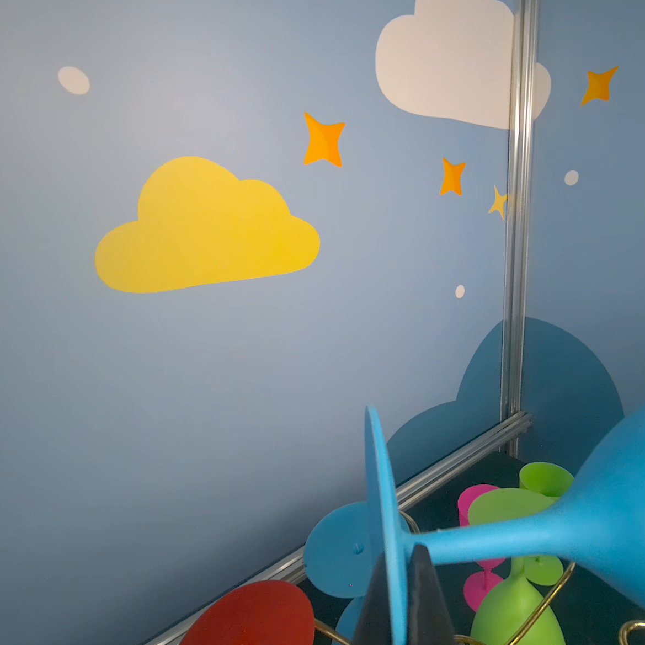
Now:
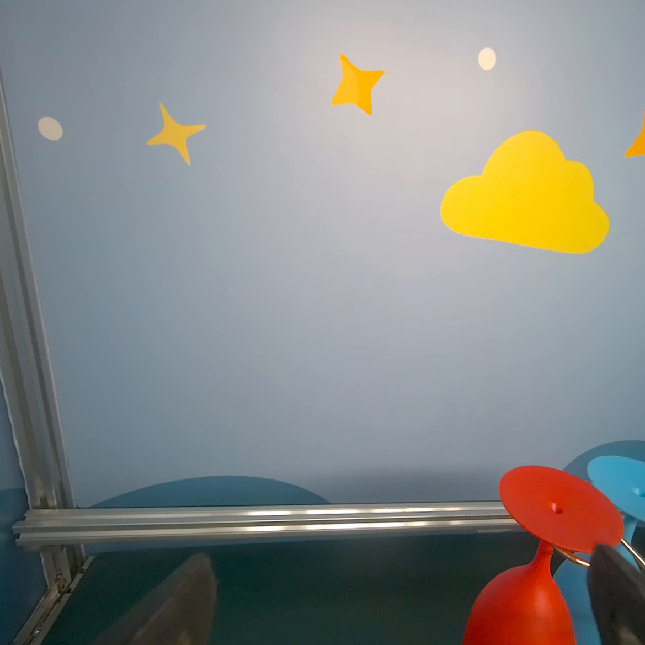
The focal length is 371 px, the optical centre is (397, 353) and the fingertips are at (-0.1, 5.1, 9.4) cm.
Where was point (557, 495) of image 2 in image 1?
[240, 631]
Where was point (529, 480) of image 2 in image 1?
[221, 620]
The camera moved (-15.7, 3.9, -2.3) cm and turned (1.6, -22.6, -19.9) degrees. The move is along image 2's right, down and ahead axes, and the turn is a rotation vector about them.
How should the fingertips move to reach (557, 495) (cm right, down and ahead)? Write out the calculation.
In image 1: (240, 631)
Lens distortion: small
With the camera's turn undone = (240, 631) rotated by (-1.6, 22.6, 19.9) degrees = (315, 573)
Shift in x = 315 − 557 = -242 px
Pixels from centre = 315 − 397 = -82 px
Depth = (focal length × move right − pixels from centre × move ahead) ÷ shift = (371 × (-15.7) − (-82) × (-2.3)) ÷ (-242) = (-5824.7 − 188.6) ÷ (-242) = -6013.3 ÷ (-242) = 24.8 cm
Right of the camera ≈ 10.7 cm
Down from the camera ≈ 8.7 cm
From the fingertips = (right, down, depth) − fingertips = (10.7, 8.7, 24.8) − (-0.1, 5.1, 9.4) = (10.8, 3.6, 15.4) cm
Between the fingers? no
